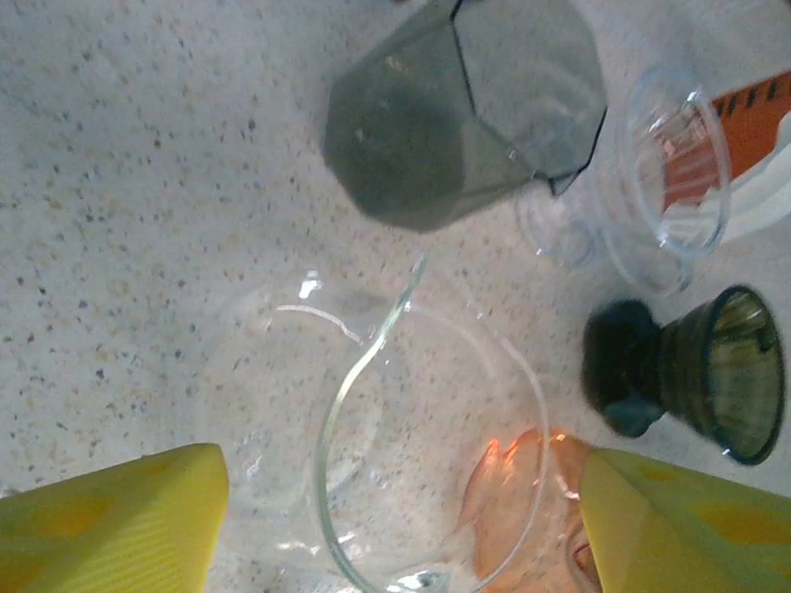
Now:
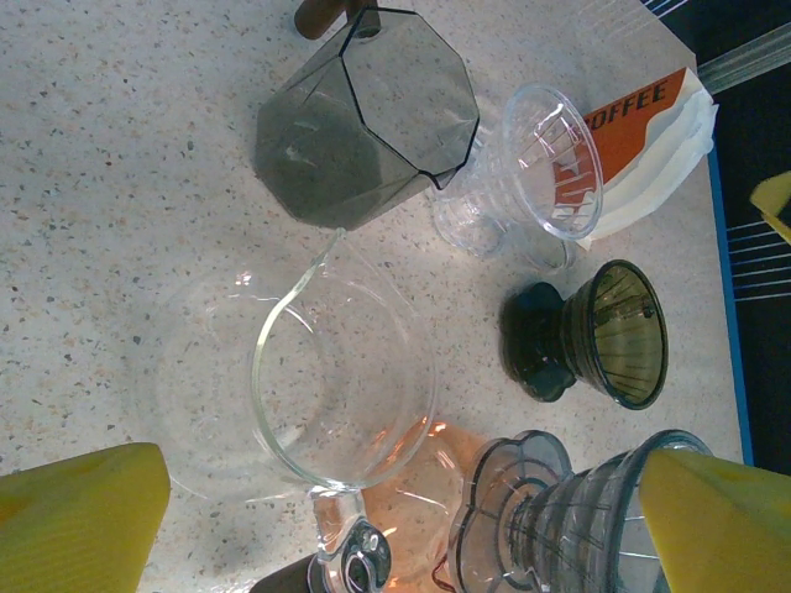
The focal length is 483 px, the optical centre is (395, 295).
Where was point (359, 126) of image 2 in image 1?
[466, 113]
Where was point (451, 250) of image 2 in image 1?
[536, 258]
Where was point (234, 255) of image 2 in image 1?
[294, 257]
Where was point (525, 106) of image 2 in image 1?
[650, 96]
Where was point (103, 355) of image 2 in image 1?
[140, 372]
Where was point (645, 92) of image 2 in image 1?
[779, 80]
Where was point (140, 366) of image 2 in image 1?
[181, 386]
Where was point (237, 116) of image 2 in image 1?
[307, 92]
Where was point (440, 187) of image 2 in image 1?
[556, 192]
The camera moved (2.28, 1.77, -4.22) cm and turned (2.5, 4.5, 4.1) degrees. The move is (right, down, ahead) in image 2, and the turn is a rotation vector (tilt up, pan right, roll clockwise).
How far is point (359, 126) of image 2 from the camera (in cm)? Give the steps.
In image 1: (466, 113)
Lens distortion: small
Without the rotation = (466, 113) rotated by (-2.5, -4.5, -4.1) degrees = (415, 135)
Shift in x = 415 - 359 = 56 px
Pixels from centre = 415 - 395 = 20 px
Depth = (focal length * move right - pixels from centre * move ahead) / shift = (483 * 2.28 - 20 * (-4.22)) / 56 = (1101.24 - (-84.4)) / 56 = 1185.64 / 56 = 21.2 cm
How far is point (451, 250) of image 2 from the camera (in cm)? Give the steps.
In image 1: (536, 258)
Lens distortion: small
Without the rotation = (536, 258) rotated by (-2.5, -4.5, -4.1) degrees = (493, 271)
Shift in x = 493 - 451 = 42 px
Pixels from centre = 493 - 395 = 98 px
Depth = (focal length * move right - pixels from centre * move ahead) / shift = (483 * 2.28 - 98 * (-4.22)) / 42 = (1101.24 - (-413.56)) / 42 = 1514.8 / 42 = 36.1 cm
